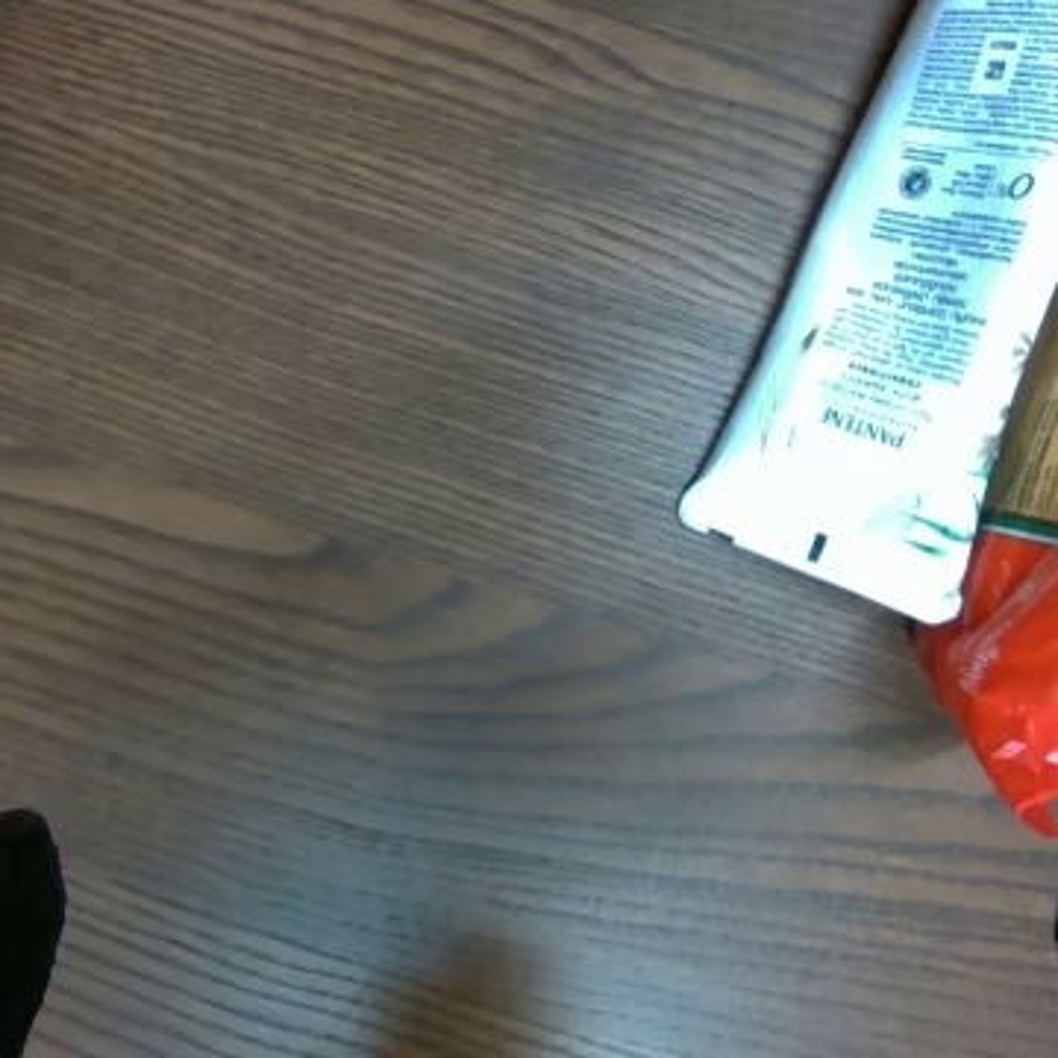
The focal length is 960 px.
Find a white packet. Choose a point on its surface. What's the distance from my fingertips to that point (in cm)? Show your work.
Where the fingertips would meet: at (534, 870), depth ≈ 9.5 cm
White packet: at (844, 474), depth ≈ 24.5 cm
Ahead = object depth − fingertip depth = 24.5 − 9.5 = 15.0 cm
Right of the fingertips ≈ 7.8 cm
Down from the fingertips ≈ -4.8 cm
Distance = √(ahead² + right² + down²) = √(15.0² + 7.8² + (-4.8)²) = 17.6 cm
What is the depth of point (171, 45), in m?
0.268
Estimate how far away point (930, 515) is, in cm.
23.7
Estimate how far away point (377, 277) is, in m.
0.271
